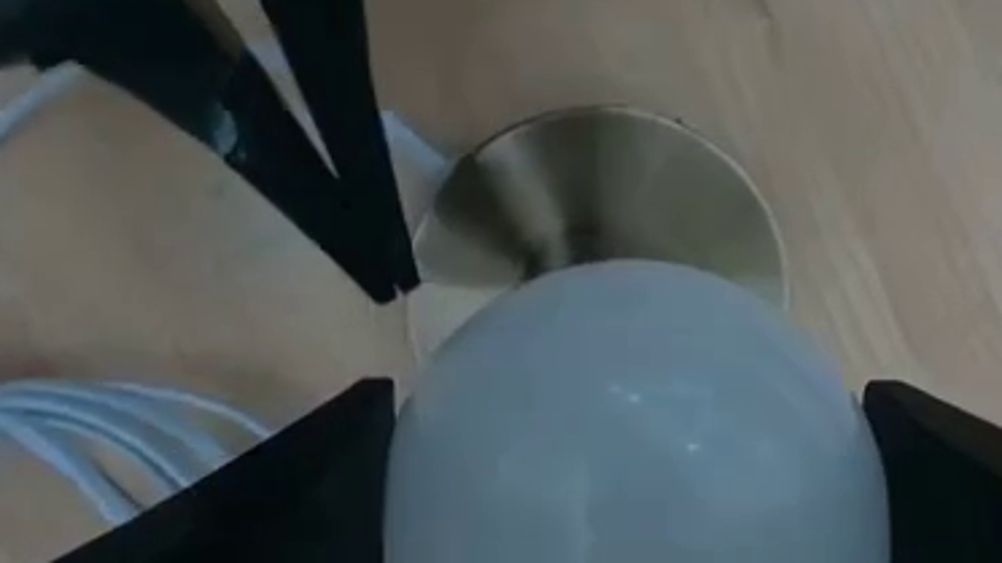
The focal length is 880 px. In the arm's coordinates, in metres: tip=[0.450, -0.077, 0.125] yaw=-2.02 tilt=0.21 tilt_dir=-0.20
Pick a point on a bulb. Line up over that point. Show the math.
Bulb: pixel (639, 507)
Where the gripper would land: (634, 404)
Error right in the image ~ 0.000 m
Error up in the image ~ -0.004 m
Image right, in the arm's axes = (cos(yaw), sin(yaw)) = (cos(-2.02), sin(-2.02)) = (-0.434, -0.901)
Image up, in the arm's axes = (-sin(yaw), cos(yaw)) = (0.901, -0.434)
Move = error right * image right + error up * image up = 0.000 * (-0.434, -0.901) + (-0.004) * (0.901, -0.434) = (-0.004, 0.002) m
Goal = tip + move = (0.450, -0.077) + (-0.004, 0.002) = (0.446, -0.075) m
Distance to move = sqrt((-0.004)**2 + 0.002**2) = 0.004 m
Lined up before moving (within 0.02 m)? 0.004 < 0.02, so yes
